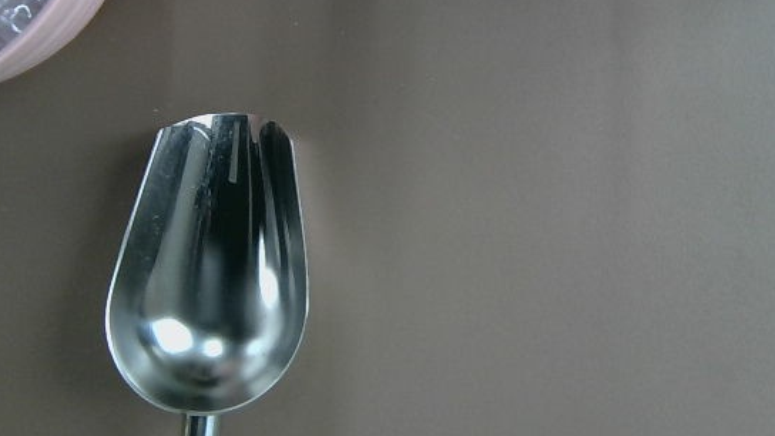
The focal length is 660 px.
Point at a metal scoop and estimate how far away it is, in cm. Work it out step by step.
Location: (208, 294)
Opposite edges: (114, 276), (302, 328)
Size in pixels = sqrt((302 - 114)^2 + (328 - 276)^2) = 195 px
Actual size: about 9.5 cm
Distance from the camera = focal length * actual size / size in pixels = 660 * 9.5 / 195 = 32.2 cm
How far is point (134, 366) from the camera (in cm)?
31.1
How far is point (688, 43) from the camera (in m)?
0.350
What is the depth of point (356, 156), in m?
0.354
